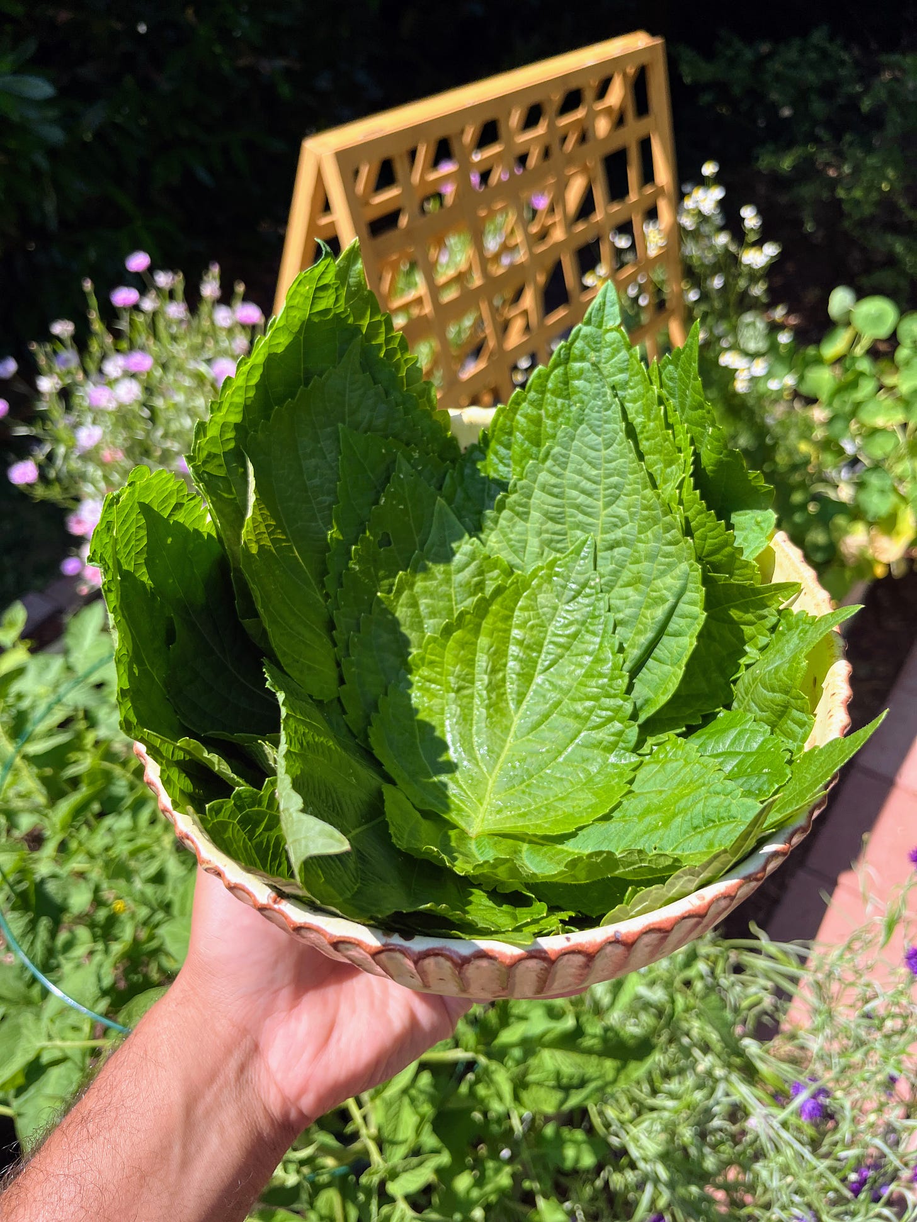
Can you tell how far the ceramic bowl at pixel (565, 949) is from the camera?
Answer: 0.416 meters
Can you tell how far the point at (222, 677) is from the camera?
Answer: 0.497 meters
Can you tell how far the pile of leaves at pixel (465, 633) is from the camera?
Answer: 0.509 meters
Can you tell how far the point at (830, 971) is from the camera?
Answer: 0.725 meters
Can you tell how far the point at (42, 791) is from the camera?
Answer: 0.731 meters
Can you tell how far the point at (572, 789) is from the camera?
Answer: 0.488 meters
